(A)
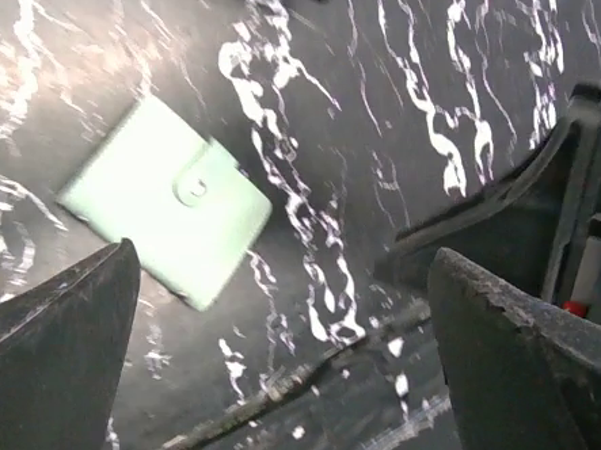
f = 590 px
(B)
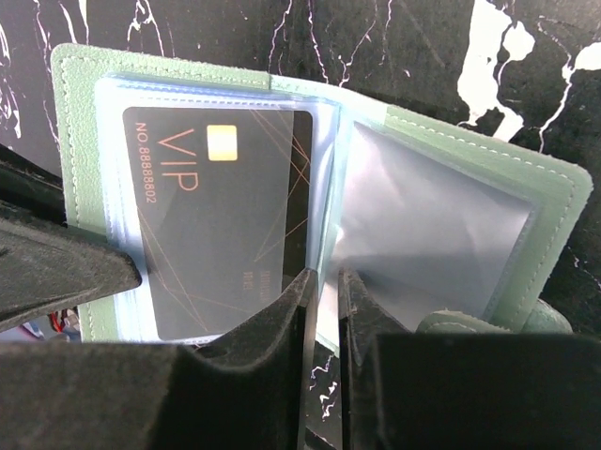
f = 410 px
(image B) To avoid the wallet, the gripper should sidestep left.
